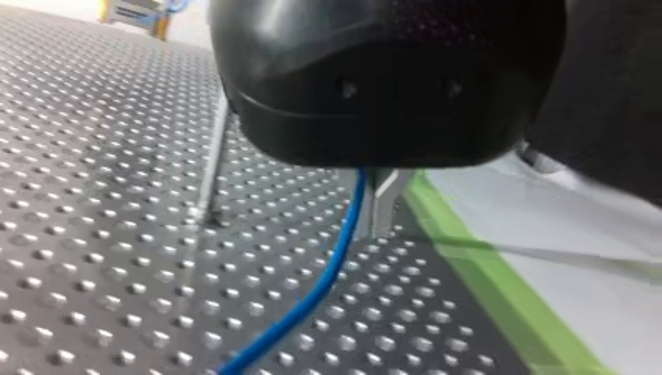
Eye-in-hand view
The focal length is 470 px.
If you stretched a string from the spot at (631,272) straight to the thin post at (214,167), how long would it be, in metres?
Around 0.33 metres, point to point.
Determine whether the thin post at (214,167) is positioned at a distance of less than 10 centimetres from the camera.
No.
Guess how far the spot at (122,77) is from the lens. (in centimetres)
Estimated at 45 centimetres.
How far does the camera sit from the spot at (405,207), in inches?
Depth: 14 inches.
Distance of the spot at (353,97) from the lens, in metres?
Looks like 0.08 metres.
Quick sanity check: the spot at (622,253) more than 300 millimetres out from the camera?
Yes.
